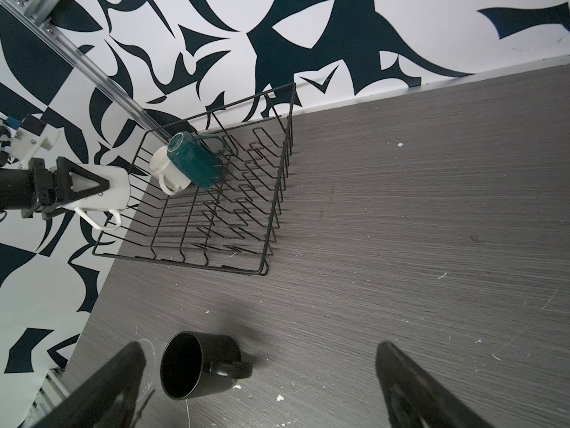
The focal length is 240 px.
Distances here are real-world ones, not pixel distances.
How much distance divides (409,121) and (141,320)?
0.670 m

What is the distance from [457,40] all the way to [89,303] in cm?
100.4

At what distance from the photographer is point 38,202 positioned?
31.5cm

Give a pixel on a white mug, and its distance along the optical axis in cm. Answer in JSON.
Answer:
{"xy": [117, 190], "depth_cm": 40.6}

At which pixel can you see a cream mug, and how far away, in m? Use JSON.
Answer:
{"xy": [164, 170], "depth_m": 0.540}

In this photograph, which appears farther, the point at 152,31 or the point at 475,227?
the point at 152,31

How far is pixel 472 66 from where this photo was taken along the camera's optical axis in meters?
0.448

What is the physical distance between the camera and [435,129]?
424 mm

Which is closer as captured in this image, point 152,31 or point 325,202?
point 325,202

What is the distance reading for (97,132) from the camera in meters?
0.650

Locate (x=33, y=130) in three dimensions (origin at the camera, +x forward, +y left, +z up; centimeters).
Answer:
(33.7, 39.3, 12.1)

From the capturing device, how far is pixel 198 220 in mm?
569

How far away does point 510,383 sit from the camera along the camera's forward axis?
0.270 meters

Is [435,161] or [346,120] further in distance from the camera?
[346,120]

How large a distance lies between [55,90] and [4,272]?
42.9cm

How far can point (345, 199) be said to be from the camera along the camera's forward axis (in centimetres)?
43.7

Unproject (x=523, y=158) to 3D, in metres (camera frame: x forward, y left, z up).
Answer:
(0.355, -0.318, 0.069)

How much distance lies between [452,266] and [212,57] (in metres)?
0.594

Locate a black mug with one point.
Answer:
(192, 365)

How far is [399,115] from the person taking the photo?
0.463 meters
